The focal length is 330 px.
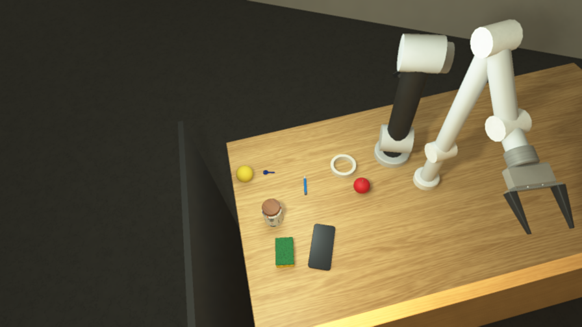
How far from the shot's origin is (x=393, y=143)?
1182 mm

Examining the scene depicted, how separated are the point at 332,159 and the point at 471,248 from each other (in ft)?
1.857

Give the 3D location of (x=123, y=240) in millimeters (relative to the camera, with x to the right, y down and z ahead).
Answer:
(-1115, 511, 2161)

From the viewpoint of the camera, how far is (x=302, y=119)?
2643 mm

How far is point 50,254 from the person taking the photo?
2.145 metres

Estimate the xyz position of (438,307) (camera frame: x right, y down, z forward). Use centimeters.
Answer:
(21.9, 21.4, 48.1)

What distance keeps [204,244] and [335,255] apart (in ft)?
1.493

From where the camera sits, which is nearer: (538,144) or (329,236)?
(329,236)

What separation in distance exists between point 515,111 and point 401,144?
419 mm

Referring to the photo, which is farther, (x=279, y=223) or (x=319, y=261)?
(x=279, y=223)

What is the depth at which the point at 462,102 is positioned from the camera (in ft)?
2.842

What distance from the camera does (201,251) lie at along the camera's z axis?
1.081 m

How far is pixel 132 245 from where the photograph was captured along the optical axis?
2136mm

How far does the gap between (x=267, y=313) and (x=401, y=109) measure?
30.52 inches

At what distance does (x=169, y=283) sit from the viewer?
198.0cm

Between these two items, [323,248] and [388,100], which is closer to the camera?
[323,248]

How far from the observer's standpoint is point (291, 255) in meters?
1.075
